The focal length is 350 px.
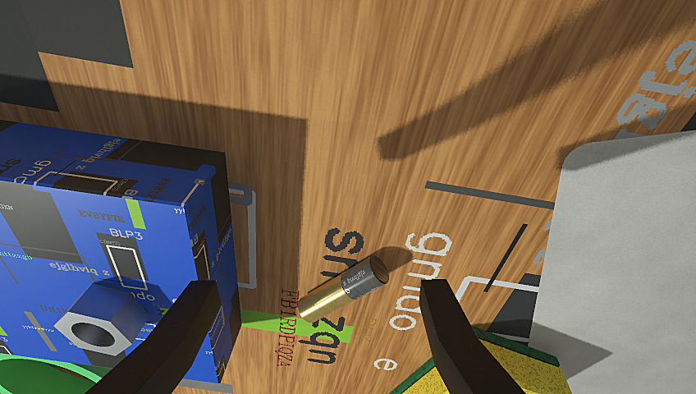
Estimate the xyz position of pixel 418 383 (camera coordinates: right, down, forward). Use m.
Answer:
(0.044, 0.115, 0.216)

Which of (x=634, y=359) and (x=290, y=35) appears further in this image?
(x=634, y=359)

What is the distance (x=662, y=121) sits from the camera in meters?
0.121

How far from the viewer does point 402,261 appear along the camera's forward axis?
0.170 m

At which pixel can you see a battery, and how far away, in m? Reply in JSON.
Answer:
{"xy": [344, 289], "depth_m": 0.166}

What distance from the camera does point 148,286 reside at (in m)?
0.138

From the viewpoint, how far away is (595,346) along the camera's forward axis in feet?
0.647

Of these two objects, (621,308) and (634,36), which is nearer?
(634,36)

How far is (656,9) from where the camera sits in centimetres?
10.2

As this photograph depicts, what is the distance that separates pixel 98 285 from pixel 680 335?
0.282m

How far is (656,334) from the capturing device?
0.613 ft

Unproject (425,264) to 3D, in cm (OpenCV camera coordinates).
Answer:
(3.8, 3.3, 17.0)

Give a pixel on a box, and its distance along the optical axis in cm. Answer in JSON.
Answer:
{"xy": [110, 237], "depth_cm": 12.3}

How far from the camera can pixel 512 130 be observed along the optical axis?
127 millimetres

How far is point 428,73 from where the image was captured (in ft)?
0.385

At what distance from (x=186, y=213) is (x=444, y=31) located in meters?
0.101

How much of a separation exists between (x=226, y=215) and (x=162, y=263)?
1.28 inches

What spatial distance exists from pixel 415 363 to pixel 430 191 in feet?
0.434

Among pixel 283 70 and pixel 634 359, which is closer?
pixel 283 70

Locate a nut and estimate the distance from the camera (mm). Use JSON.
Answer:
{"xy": [105, 314], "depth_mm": 131}
